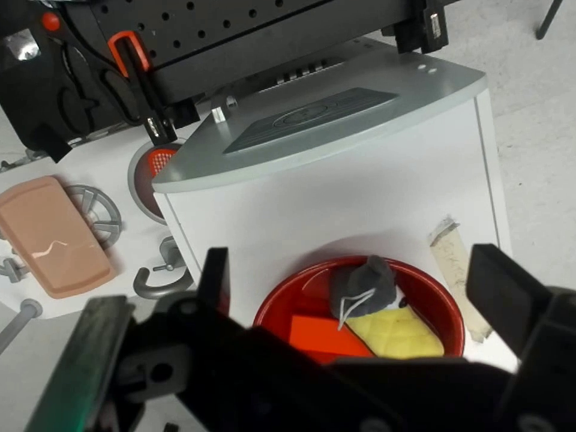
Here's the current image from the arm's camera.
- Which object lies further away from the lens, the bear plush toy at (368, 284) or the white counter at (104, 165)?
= white counter
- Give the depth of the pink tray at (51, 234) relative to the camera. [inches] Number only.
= 30.9
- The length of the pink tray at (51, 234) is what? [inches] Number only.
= 8.9
